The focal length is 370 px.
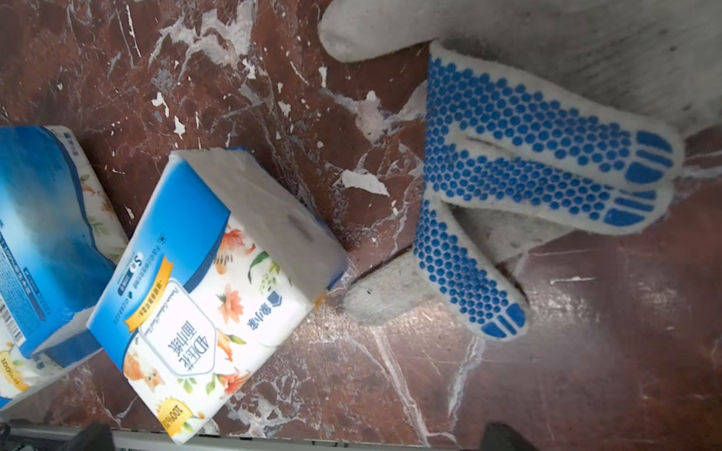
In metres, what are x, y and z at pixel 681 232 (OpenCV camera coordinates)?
(0.126, 0.003, 0.177)

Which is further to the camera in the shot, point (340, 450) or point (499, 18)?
point (340, 450)

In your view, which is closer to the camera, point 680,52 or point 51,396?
point 680,52

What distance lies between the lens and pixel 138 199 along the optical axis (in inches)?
10.25

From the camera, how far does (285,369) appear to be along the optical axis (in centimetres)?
25.0

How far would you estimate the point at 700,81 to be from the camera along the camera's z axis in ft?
0.52

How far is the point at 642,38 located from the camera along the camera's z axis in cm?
16.0

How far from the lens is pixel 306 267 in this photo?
0.17 meters

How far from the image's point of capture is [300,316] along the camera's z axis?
0.16 metres

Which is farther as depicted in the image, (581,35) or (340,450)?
(340,450)

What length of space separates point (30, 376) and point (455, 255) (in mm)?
312

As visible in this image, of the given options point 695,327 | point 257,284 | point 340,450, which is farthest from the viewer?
point 340,450

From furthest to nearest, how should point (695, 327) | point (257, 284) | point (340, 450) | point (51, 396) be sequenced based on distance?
point (51, 396)
point (340, 450)
point (695, 327)
point (257, 284)

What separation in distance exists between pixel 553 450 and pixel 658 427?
0.146 ft

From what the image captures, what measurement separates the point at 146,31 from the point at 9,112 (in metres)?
0.18

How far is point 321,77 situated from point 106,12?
0.17 m

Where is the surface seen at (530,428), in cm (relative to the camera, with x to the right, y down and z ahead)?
(8.4, 9.8, 21.1)

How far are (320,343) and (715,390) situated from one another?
0.593 ft

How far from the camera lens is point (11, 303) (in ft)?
0.71

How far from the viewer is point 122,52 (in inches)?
9.39

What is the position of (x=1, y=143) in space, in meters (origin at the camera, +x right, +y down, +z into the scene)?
(-0.237, -0.051, 0.206)

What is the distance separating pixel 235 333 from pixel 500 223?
0.13 metres

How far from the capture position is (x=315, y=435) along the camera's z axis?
25.3cm
